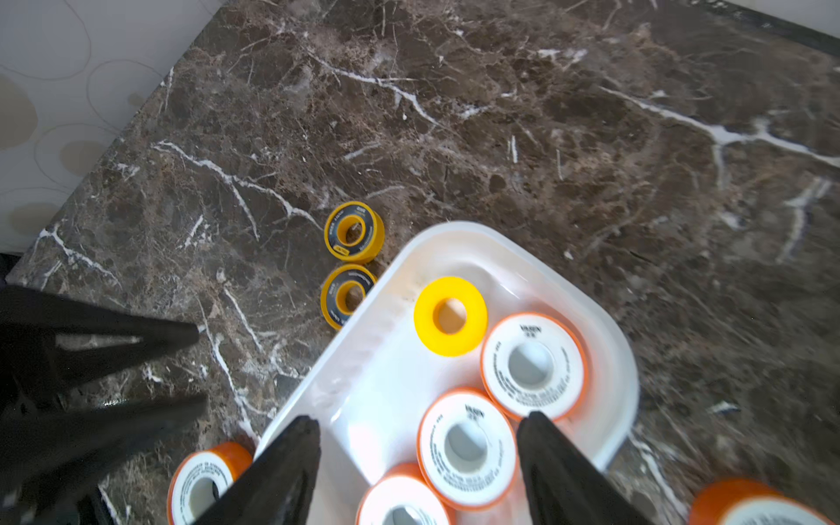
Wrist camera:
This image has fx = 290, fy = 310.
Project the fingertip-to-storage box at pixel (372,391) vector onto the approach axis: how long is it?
Around 4.7 inches.
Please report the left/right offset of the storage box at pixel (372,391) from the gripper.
Left by 1.6 inches.
